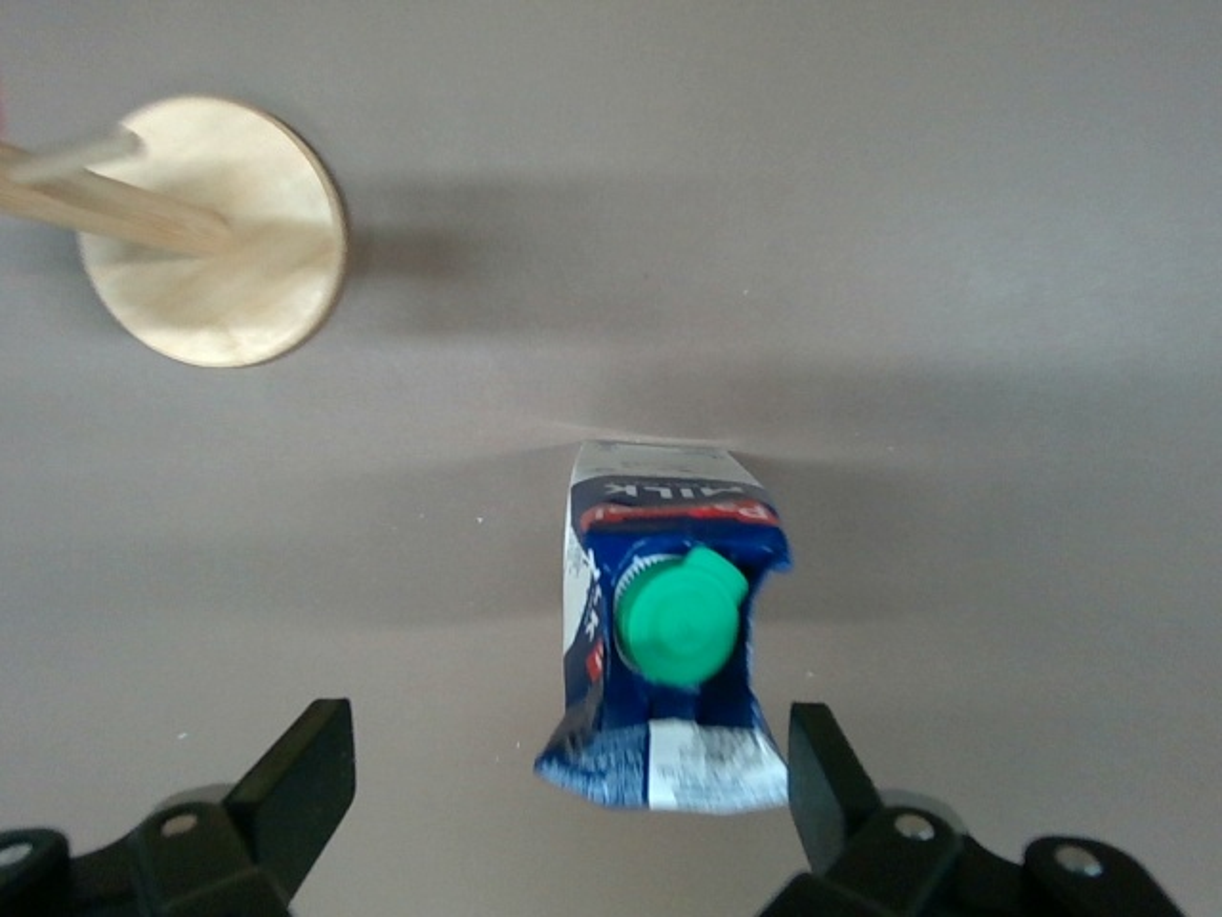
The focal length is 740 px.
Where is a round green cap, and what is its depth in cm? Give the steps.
Pixel: (676, 612)
Edges: (635, 665), (733, 566)
Span in the image = sqrt((733 - 635)^2 + (665 - 566)^2) = 139 px
True span ≈ 3.5 cm
Distance from the camera = focal length * true span / span in the image = 740 * 3.5 / 139 = 18.6 cm
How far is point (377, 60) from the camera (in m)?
0.350
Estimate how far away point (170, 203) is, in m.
0.301
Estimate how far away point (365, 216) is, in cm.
36.1
